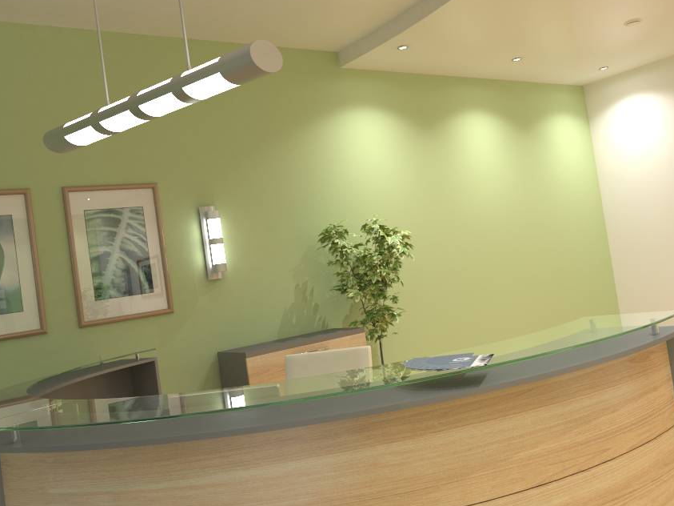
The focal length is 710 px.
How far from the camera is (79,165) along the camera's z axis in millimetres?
5141

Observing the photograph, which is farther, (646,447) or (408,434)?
(646,447)

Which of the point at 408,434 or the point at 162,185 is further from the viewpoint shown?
the point at 162,185

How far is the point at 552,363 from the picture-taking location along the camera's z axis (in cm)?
229

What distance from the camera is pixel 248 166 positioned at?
595cm

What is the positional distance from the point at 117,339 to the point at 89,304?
319 millimetres

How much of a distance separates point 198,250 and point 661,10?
15.0ft

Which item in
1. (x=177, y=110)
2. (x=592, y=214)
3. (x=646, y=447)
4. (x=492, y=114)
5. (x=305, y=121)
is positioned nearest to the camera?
(x=646, y=447)

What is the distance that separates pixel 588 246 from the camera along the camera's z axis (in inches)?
339

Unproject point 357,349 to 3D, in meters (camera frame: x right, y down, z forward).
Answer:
(0.11, 0.52, 3.82)

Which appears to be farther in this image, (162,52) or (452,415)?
(162,52)

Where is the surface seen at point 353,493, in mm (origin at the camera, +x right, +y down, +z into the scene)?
(49, 693, 2066)

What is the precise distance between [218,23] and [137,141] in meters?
1.11

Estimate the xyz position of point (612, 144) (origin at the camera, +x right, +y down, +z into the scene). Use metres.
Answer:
(3.43, -1.35, 8.70)

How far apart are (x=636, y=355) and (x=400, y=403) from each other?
992 millimetres

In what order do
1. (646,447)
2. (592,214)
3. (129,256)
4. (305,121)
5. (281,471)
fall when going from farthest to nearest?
(592,214) > (305,121) > (129,256) > (646,447) > (281,471)

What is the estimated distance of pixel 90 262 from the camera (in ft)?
16.8

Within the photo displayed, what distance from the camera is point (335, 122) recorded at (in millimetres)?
6534

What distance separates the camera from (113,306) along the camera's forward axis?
17.0ft

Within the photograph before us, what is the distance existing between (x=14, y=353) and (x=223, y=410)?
3315mm

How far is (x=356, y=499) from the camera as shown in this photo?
2066mm

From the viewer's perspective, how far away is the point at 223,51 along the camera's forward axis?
5919 millimetres

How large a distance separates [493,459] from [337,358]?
1.77m
